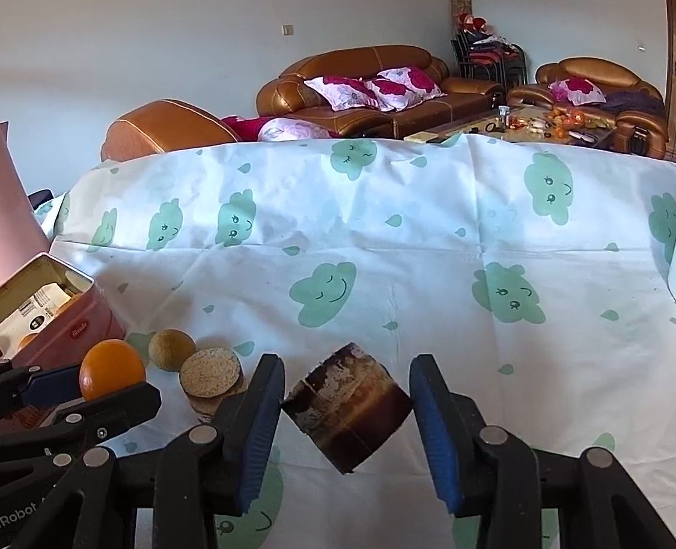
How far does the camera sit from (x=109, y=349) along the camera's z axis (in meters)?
0.15

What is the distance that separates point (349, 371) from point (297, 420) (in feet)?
0.07

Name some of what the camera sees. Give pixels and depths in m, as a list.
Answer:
- dark brown cylinder (348,414): 0.102 m

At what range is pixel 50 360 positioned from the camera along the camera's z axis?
0.605 ft

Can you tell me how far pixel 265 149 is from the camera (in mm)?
357

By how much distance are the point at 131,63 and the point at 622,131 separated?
143.53 inches

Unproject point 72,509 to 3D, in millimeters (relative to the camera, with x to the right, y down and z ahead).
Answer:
(-55, 49, 50)

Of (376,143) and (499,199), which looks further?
(376,143)

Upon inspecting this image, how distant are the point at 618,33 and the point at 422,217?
164.68 inches

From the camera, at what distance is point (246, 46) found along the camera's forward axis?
7.546 feet

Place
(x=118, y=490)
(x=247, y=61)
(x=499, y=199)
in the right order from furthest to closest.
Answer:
1. (x=247, y=61)
2. (x=499, y=199)
3. (x=118, y=490)

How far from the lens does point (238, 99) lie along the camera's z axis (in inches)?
96.27

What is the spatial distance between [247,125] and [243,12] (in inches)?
60.52

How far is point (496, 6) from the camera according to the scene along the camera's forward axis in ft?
10.34

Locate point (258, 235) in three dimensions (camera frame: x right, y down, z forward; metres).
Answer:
(-0.073, -0.035, 0.330)

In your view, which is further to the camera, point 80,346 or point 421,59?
point 421,59

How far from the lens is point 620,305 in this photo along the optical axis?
198 millimetres

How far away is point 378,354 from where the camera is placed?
0.20m
